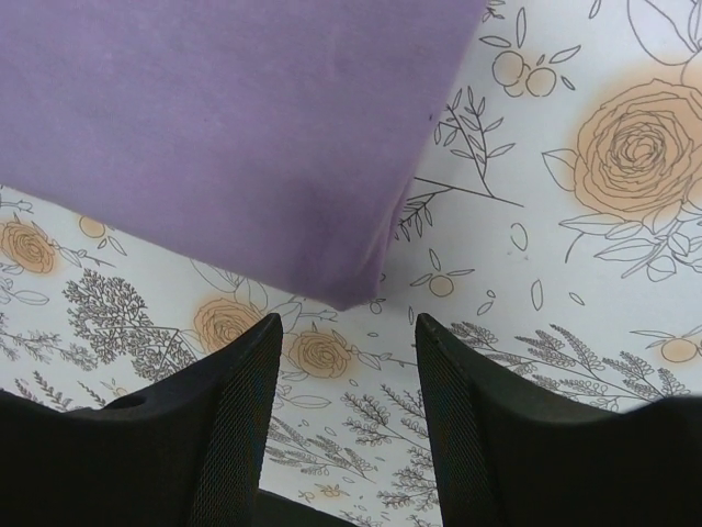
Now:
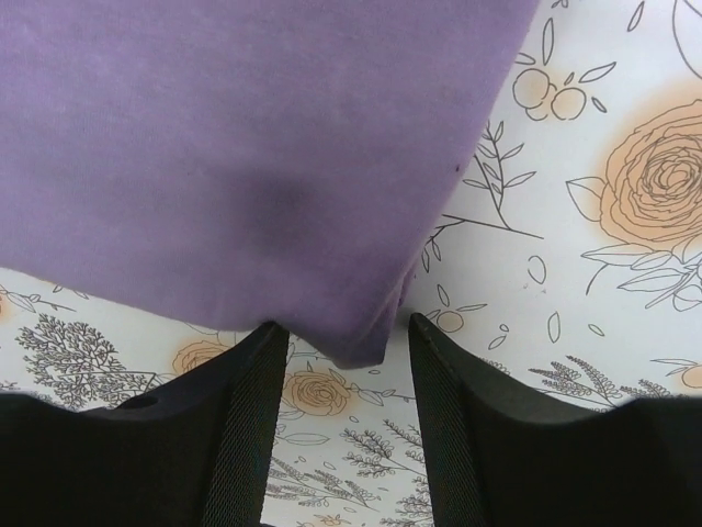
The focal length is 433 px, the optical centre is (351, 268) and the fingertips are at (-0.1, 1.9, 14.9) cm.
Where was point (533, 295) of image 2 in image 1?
[516, 262]
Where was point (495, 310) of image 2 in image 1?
[482, 275]
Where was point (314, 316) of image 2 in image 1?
[316, 269]
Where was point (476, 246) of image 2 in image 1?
[463, 212]
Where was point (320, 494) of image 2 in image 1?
[321, 462]
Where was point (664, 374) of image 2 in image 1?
[643, 347]
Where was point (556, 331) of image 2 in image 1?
[539, 298]
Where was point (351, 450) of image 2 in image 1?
[350, 415]
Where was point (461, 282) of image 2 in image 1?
[450, 247]
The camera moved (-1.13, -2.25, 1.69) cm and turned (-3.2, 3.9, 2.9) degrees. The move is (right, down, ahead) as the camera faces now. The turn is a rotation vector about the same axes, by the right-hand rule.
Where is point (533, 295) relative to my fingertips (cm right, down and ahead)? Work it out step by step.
Same point in image 1: (516, 262)
Lens distortion: small
With the camera's turn undone = (516, 262) rotated by (3.2, -3.9, -2.9) degrees = (482, 231)
Shift in y = 231 - 295 = -64 px
Pixels from centre = 231 - 268 = -37 px
Depth = (focal length * move down - pixels from centre * move ahead) / shift = (433 * (-2.25) - (-37) * 1.69) / (-64) = (-974.25 - (-62.53)) / (-64) = -911.72 / (-64) = 14.2 cm
Right of the camera = (x - centre x) * depth / focal length = (533 - 351) * 14.2 / 433 = 6.0 cm
Down from the camera = (y - centre y) * depth / focal length = (295 - 268) * 14.2 / 433 = 0.9 cm
Offset = (right, down, depth) - fingertips = (6.0, 0.9, 14.2) - (-0.1, 1.9, 14.9) = (6.1, -1.0, -0.7) cm
Between the fingers? no
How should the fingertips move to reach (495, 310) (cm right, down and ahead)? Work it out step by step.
Same point in image 1: (482, 275)
Lens distortion: small
With the camera's turn undone = (482, 275) rotated by (3.2, -3.9, -2.9) degrees = (450, 245)
Shift in y = 245 - 310 = -65 px
Pixels from centre = 245 - 268 = -23 px
Depth = (focal length * move down - pixels from centre * move ahead) / shift = (433 * (-2.25) - (-23) * 1.69) / (-65) = (-974.25 - (-38.87)) / (-65) = -935.38 / (-65) = 14.4 cm
Right of the camera = (x - centre x) * depth / focal length = (495 - 351) * 14.4 / 433 = 4.8 cm
Down from the camera = (y - centre y) * depth / focal length = (310 - 268) * 14.4 / 433 = 1.4 cm
Offset = (right, down, depth) - fingertips = (4.8, 1.4, 14.4) - (-0.1, 1.9, 14.9) = (4.9, -0.5, -0.5) cm
Between the fingers? maybe
